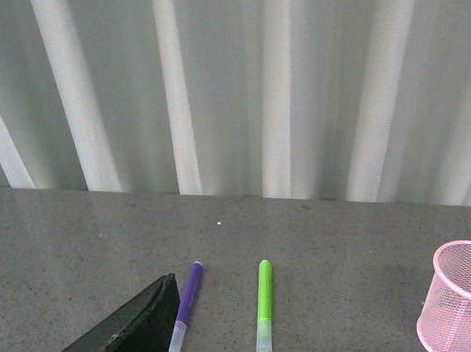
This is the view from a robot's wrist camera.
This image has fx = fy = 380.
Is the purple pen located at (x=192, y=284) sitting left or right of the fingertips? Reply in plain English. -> I'd say left.
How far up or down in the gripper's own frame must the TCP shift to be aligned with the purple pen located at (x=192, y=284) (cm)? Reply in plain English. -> The gripper should go 23.5 centimeters down.
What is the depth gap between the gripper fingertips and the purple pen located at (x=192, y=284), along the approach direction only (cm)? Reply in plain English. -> 27.4 centimeters ahead.
